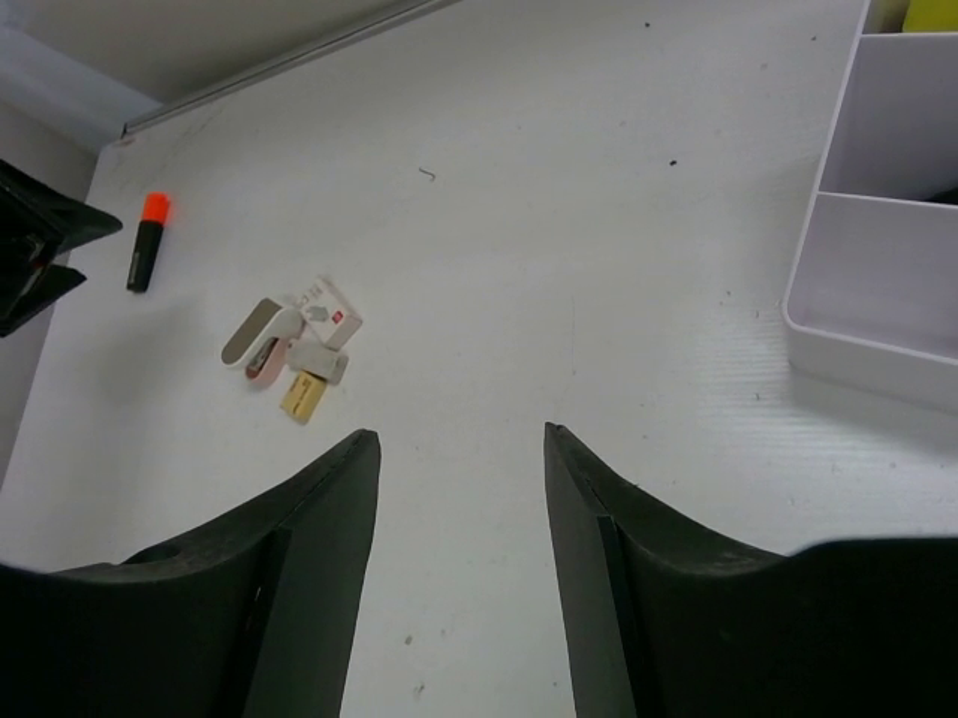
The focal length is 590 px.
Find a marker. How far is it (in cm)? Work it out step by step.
Position in the image: (157, 202)
Endpoints: (135, 292), (159, 193)
Size in the image = sqrt((159 - 135)**2 + (292 - 193)**2) = 102 px
Physical size ~ 10.5 cm
Depth = focal length * physical size / size in the image = 590 * 10.5 / 102 = 60.7 cm
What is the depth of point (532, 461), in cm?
34.6
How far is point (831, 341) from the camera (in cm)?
23.1
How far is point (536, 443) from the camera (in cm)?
34.7
